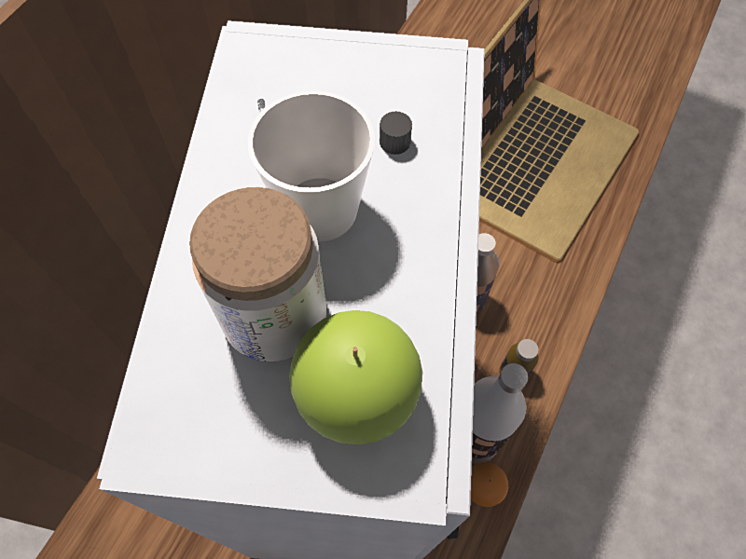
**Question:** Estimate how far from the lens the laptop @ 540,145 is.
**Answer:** The depth is 1.24 m.

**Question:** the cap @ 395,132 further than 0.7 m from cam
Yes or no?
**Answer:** no

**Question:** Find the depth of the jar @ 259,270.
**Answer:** About 0.35 m from the camera.

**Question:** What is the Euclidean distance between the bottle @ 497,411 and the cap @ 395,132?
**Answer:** That's roughly 0.42 m.

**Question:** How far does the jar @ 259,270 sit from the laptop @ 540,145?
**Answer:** Just about 1.00 m.

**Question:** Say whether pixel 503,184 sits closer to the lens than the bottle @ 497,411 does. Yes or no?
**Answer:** no

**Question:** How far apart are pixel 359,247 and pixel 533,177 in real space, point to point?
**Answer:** 0.81 m or so.

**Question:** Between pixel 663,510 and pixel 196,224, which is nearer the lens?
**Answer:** Pixel 196,224, I think.

